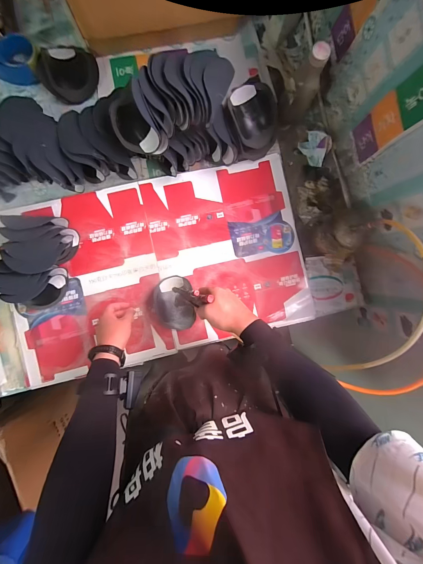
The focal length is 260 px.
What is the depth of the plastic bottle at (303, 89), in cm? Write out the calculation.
Edges: (323, 41), (286, 126)
Actual size ≈ 22.6 cm
Apparent size = √((323 - 286)² + (126 - 41)²) = 93 px
Depth = focal length · actual size / apparent size = 260 · 22.6 / 93 = 63.2 cm
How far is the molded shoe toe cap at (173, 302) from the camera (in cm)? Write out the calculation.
Edges: (176, 275), (176, 331)
Actual size ≈ 14.7 cm
Apparent size = 331 - 275 = 56 px
Depth = focal length · actual size / apparent size = 260 · 14.7 / 56 = 68.2 cm
